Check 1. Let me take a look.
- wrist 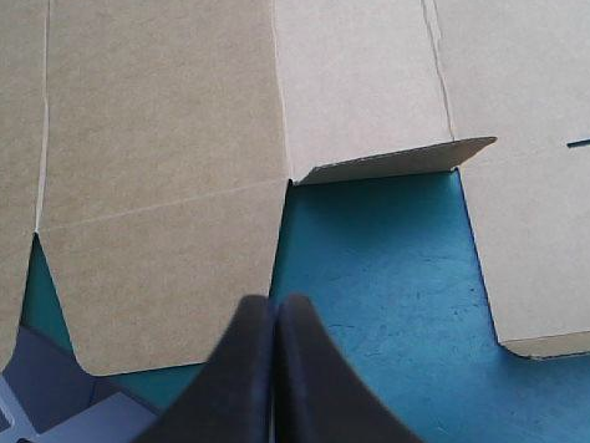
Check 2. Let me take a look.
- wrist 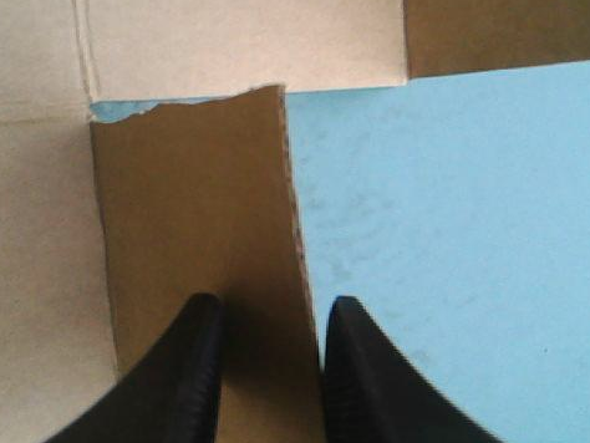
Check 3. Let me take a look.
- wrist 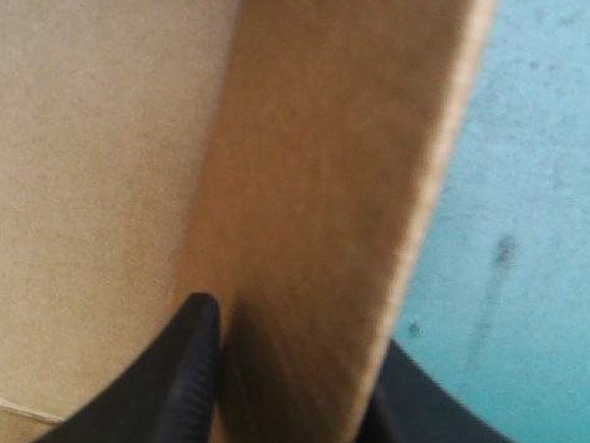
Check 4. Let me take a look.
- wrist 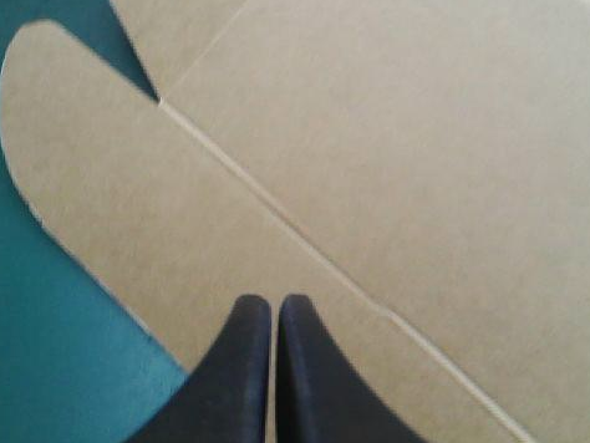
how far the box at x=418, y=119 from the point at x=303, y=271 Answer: 4.4 inches
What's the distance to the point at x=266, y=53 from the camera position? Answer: 14.5 inches
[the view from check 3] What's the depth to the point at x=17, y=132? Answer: 7.6 inches
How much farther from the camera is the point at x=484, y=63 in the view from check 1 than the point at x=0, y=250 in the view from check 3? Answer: 7.2 inches
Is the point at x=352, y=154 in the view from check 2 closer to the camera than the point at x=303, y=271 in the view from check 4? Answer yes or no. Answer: yes
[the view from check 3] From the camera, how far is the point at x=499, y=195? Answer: 7.7 inches
